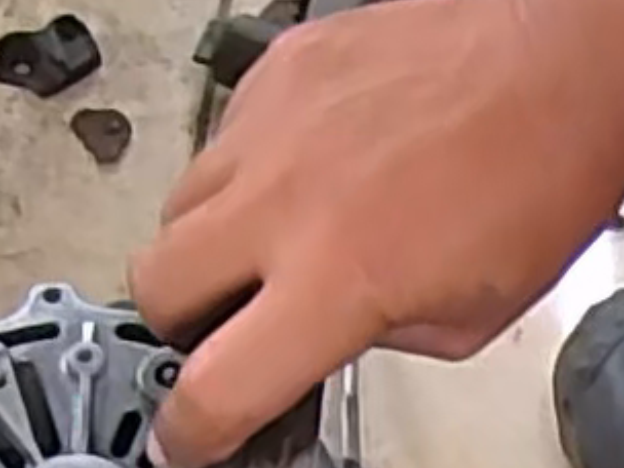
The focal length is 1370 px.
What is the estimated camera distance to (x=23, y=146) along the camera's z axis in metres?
0.697

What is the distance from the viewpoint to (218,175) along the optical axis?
322mm

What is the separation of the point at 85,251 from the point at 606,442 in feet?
0.853

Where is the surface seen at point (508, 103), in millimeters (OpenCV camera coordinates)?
(43, -29, 306)

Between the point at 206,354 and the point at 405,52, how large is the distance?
0.084 meters

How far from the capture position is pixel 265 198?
1.003 ft

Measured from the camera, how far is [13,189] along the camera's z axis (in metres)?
0.677

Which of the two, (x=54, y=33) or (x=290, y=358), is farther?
(x=54, y=33)

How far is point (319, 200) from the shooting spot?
0.975ft

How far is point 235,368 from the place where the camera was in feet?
0.956

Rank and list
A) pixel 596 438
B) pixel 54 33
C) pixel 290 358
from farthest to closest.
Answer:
1. pixel 54 33
2. pixel 596 438
3. pixel 290 358

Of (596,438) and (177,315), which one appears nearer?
(177,315)

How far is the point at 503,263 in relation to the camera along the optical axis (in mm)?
306

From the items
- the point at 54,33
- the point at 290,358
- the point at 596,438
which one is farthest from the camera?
the point at 54,33

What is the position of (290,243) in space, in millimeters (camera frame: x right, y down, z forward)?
(-5, 2, 297)

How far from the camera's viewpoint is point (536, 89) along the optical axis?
1.009 feet

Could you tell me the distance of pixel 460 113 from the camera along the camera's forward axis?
0.995 feet

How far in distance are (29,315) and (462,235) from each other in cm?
13.2

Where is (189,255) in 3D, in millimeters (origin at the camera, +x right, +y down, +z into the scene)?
(-28, 5, 316)

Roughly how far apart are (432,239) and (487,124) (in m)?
0.029

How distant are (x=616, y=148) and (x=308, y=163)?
6.8 centimetres

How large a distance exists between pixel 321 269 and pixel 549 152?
57 mm
